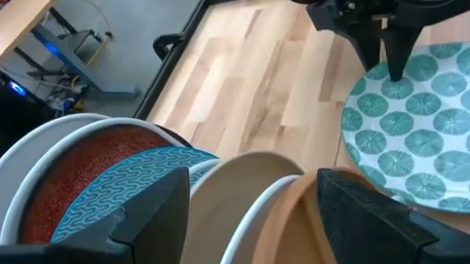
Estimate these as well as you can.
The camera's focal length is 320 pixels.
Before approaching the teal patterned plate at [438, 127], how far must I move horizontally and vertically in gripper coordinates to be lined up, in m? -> right: 0.221 metres and down: 0.062 metres
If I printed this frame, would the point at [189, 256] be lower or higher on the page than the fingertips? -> lower
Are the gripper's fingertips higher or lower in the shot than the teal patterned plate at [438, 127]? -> lower
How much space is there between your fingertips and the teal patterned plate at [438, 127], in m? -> about 0.321 metres
